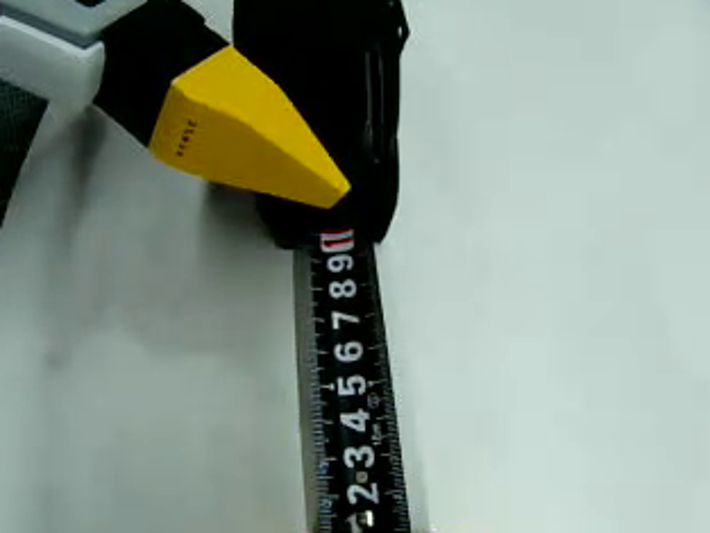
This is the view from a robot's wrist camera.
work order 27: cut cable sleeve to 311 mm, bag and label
<question>Say the depth of the point located at column 348, row 379. (in centimeters) Return JSON.</question>
<answer>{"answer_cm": 12.0}</answer>
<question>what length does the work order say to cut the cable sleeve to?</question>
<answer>the work order says to cut it to 311 mm.</answer>
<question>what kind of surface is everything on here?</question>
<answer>it's a plain, smooth, whitish surface.</answer>
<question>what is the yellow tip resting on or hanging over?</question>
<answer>the black tape measure's case</answer>
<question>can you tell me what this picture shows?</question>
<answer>a yellow-tipped gripper finger is over a black tape measure with its numbered tape pulled out on a pale surface.</answer>
<question>Not the pixel distance, the real one: how far is pixel column 318, row 130 from the squat black plastic tape measure located at column 332, row 19? (in centimeters) Return JSON.</question>
<answer>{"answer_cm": 3.3}</answer>
